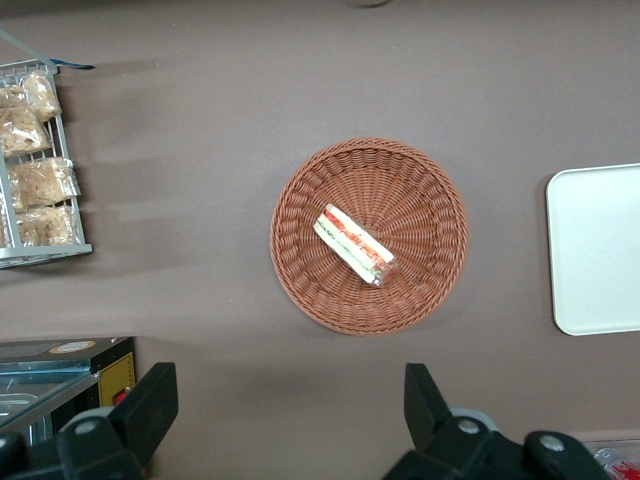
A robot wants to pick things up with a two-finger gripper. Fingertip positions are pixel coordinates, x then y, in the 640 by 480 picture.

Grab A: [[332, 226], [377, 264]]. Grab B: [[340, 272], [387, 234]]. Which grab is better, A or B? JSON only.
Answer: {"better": "B", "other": "finger_hits_object"}

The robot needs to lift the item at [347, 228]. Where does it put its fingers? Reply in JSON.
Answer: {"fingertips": [[337, 262], [370, 226]]}

